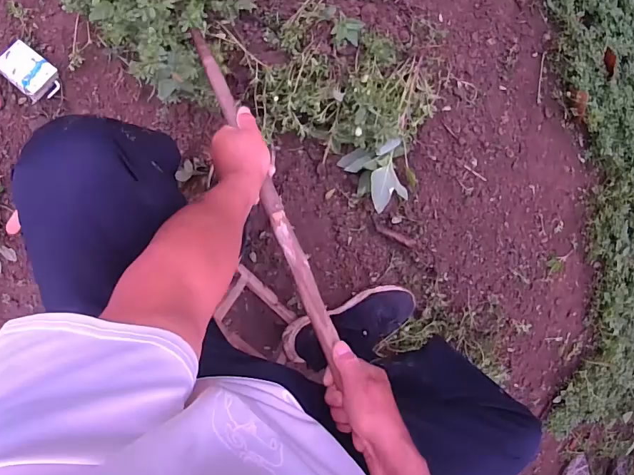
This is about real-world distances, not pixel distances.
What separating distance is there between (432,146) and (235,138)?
41.2 centimetres

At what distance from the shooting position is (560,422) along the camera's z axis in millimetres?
1108

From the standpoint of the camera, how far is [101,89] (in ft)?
2.308

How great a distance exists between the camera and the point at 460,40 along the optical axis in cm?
78.1

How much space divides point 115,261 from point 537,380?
1.188 metres

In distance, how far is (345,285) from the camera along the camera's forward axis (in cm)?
85.4

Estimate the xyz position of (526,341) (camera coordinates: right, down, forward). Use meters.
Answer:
(0.552, 0.264, 1.022)

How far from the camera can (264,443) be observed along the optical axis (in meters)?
0.280

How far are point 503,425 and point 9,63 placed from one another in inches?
38.10

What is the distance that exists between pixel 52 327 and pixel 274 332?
2.161ft

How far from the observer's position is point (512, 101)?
33.01 inches

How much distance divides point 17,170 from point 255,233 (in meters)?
0.533

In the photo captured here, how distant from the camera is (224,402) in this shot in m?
0.270

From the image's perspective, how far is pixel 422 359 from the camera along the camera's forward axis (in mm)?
667

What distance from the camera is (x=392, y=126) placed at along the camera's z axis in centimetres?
70.6

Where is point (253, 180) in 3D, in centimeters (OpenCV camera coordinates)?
(-7.5, -6.8, 51.8)

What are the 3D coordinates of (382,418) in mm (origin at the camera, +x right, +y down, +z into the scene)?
(77, 192, 440)
